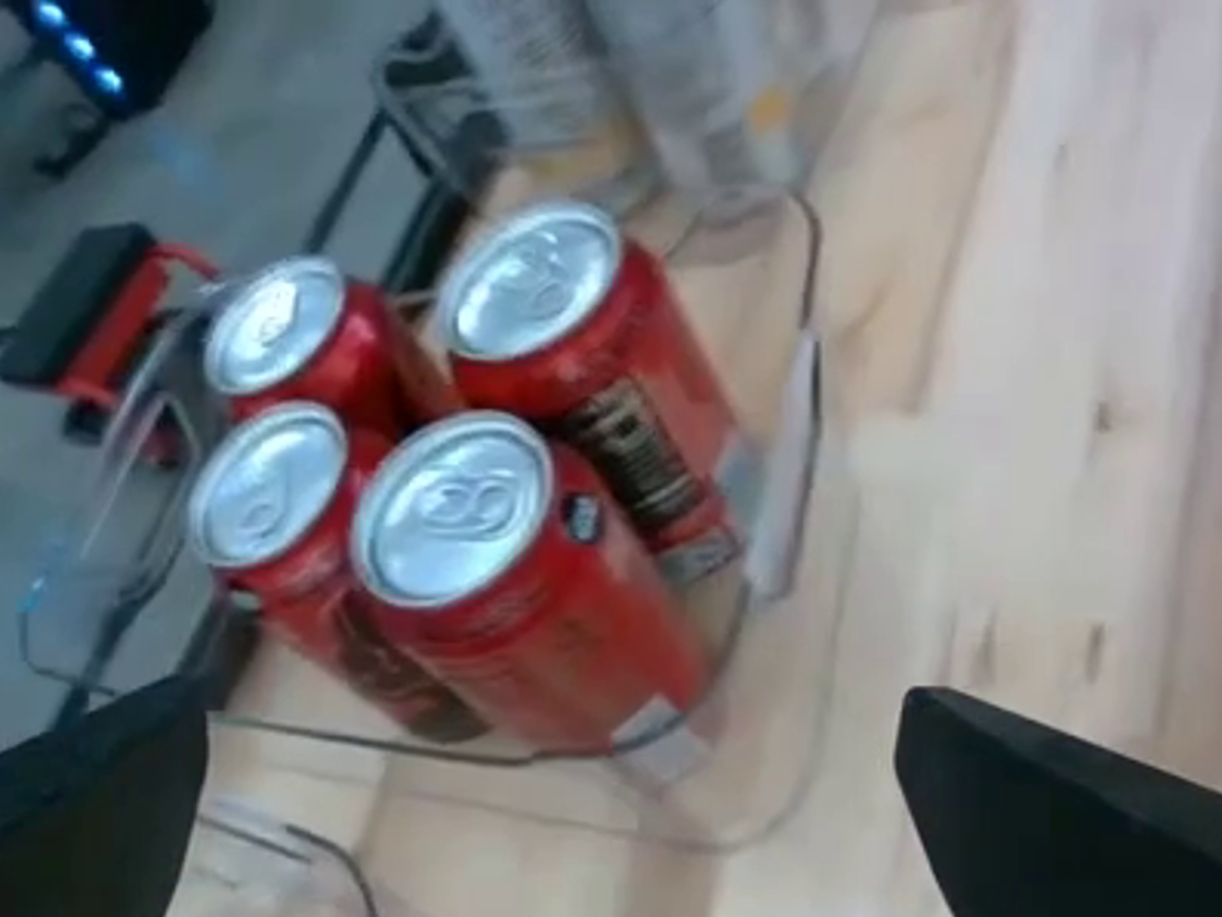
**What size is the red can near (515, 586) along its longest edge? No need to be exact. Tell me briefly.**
The longest side of the red can near (515, 586) is approximately 10 cm.

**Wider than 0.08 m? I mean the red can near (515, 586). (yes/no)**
No.

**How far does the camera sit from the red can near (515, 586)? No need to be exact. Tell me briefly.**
The red can near (515, 586) appears at a camera distance of 23 cm.

